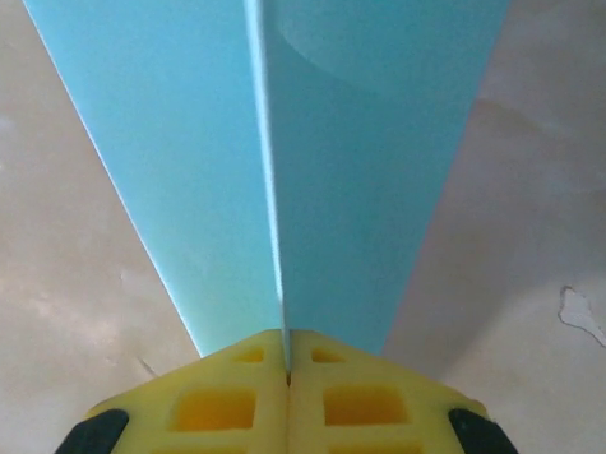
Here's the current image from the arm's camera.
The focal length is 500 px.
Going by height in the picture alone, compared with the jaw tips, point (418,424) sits lower.
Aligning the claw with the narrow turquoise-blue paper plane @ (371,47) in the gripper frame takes 17 millimetres right and 51 millimetres up.
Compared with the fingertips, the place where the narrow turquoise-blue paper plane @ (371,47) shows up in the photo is higher.
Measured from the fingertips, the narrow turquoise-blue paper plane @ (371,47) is 61 millimetres away.
